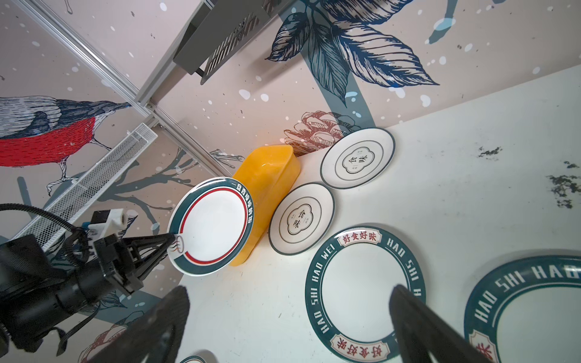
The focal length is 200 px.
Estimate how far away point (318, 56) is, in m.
0.458
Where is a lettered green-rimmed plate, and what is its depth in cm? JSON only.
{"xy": [365, 292], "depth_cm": 30.7}
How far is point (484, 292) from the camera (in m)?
0.224
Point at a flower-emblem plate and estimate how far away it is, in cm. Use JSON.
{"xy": [302, 218], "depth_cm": 48.0}
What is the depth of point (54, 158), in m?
0.532
